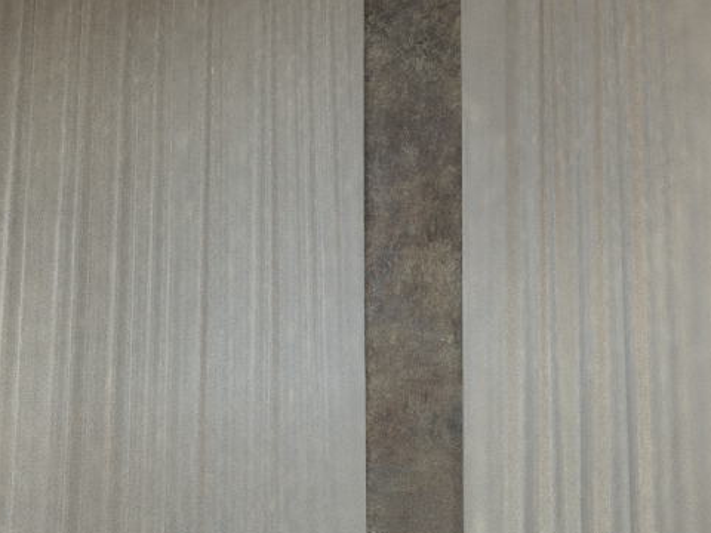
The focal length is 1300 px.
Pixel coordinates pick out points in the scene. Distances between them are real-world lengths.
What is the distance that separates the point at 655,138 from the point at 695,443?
2.65 meters

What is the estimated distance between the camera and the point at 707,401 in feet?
34.1

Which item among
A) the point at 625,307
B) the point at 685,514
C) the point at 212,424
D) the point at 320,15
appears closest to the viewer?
the point at 685,514

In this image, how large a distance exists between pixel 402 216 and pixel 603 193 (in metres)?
1.86

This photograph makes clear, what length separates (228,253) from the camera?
1234 cm

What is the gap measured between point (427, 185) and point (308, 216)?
3.70 ft

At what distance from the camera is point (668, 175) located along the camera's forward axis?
11038 millimetres

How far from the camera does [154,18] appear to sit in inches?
525

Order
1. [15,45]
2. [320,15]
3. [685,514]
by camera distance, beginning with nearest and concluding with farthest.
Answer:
[685,514] → [320,15] → [15,45]

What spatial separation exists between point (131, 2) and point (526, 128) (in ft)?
14.6

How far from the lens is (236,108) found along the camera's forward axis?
41.7ft

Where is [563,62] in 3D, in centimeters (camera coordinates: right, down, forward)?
(184, -178, 1167)

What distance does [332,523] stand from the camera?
11.2 meters

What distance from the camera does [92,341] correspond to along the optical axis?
496 inches

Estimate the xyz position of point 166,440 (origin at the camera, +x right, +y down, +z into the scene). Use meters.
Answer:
(-1.74, 1.61, 11.96)

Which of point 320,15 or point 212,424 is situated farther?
point 320,15

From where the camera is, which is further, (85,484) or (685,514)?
(85,484)

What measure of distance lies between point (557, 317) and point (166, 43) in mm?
4956

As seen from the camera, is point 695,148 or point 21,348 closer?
point 695,148

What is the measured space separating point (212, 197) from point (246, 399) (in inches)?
79.9

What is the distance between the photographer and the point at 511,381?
36.2 ft

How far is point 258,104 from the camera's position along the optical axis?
41.4ft

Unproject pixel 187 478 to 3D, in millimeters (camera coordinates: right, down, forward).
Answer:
(-1543, 1952, 11859)
